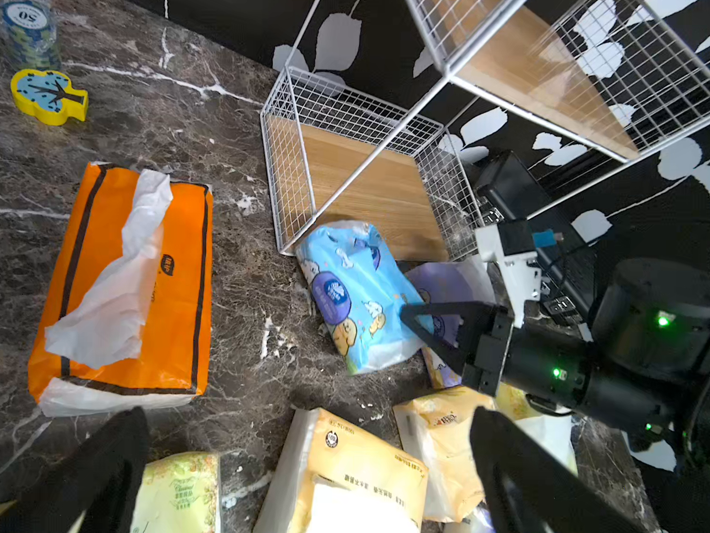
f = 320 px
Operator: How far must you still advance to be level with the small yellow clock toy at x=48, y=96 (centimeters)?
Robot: 25.7 cm
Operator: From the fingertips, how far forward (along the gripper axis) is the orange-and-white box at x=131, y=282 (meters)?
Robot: 0.098 m
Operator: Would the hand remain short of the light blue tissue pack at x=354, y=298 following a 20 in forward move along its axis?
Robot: No
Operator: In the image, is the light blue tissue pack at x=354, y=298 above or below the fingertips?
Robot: Above
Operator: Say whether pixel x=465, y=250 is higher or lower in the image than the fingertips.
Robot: Higher
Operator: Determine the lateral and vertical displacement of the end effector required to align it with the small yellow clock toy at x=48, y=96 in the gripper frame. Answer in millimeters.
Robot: 243 mm to the left / 67 mm up
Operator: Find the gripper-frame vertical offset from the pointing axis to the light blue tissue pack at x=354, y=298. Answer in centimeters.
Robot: 10.4 cm down
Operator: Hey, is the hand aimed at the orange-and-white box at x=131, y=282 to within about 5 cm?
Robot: No
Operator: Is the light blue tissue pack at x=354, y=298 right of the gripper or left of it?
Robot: Right
